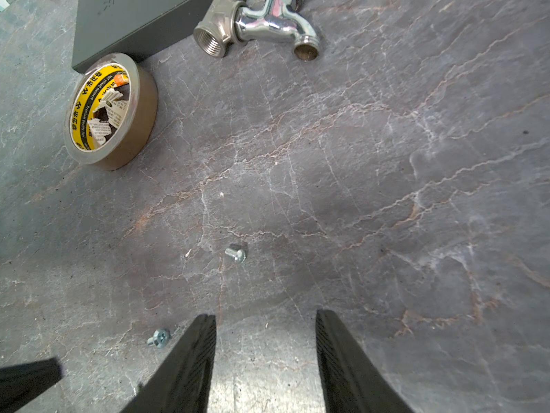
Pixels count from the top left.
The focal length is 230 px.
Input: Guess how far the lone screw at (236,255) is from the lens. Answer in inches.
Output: About 6.0 inches.
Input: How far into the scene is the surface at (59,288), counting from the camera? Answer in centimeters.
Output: About 21.1 centimeters.
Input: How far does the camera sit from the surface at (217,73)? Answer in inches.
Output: About 7.4 inches.
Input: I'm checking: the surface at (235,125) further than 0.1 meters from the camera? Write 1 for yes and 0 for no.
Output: 1
